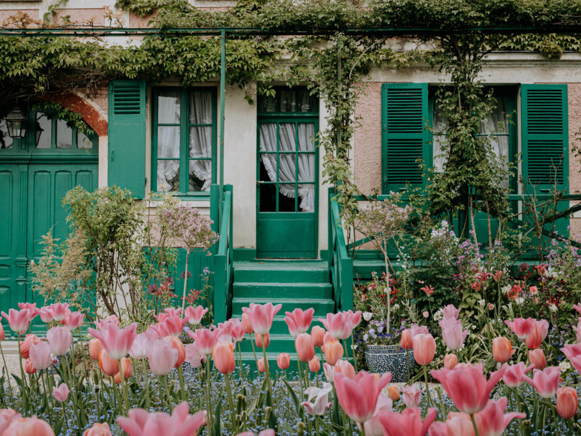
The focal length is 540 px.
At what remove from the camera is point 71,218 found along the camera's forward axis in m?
6.12

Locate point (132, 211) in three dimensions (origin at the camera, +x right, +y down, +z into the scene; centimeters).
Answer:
(-177, -7, 610)

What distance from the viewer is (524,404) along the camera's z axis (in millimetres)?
1712

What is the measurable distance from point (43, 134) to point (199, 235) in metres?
3.45

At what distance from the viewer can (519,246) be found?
5.92 m

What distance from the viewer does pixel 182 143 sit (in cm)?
751

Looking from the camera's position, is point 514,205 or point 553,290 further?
point 514,205

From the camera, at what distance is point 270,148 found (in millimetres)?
7550

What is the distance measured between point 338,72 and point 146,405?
526 cm

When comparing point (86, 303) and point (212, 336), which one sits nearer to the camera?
point (212, 336)

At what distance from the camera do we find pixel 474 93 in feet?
20.8

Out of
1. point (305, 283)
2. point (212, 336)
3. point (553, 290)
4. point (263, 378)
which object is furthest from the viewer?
point (305, 283)

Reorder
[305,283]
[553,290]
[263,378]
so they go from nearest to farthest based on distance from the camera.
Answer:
[263,378] → [553,290] → [305,283]

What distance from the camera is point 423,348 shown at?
147 centimetres

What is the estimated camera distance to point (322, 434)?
175 centimetres

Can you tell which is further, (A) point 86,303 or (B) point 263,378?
(A) point 86,303

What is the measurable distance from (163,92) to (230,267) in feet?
9.38

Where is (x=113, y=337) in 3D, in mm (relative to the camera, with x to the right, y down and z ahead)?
(-442, 297, 1361)

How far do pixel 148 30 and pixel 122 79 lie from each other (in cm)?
134

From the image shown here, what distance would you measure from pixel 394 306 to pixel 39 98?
5.43 m

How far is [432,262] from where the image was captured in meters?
5.63

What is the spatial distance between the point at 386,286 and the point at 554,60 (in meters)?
4.29

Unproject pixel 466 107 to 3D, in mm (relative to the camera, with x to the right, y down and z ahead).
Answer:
(2058, -1297, 6389)
